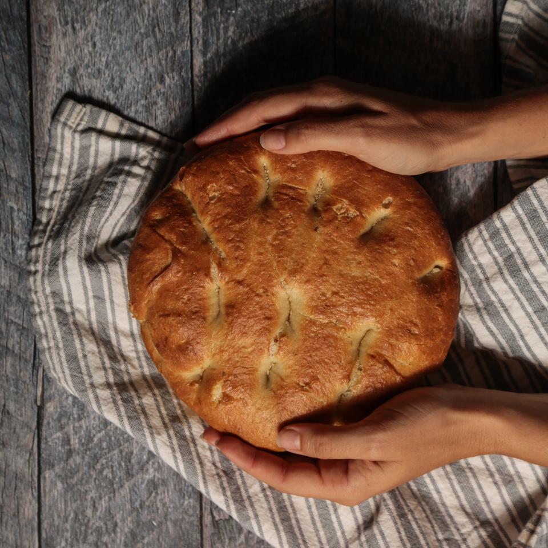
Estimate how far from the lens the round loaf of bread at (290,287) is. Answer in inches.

22.1 inches.

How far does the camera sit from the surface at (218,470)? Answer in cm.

63.4 centimetres.

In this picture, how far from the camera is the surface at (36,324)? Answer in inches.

25.8 inches.

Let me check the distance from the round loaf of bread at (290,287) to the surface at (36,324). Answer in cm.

22.2 centimetres.

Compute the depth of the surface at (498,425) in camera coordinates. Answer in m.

0.583 metres.

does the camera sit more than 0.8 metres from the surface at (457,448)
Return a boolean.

False

